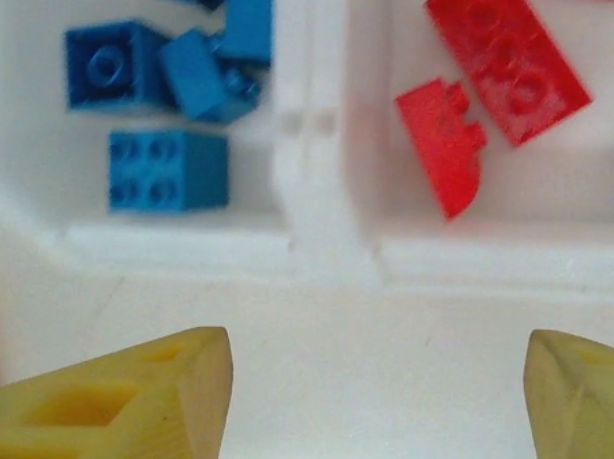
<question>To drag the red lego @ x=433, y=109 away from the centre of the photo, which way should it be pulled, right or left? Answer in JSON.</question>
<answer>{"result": "right"}</answer>
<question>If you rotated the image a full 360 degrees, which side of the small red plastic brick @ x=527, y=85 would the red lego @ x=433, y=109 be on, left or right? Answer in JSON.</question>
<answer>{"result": "left"}</answer>
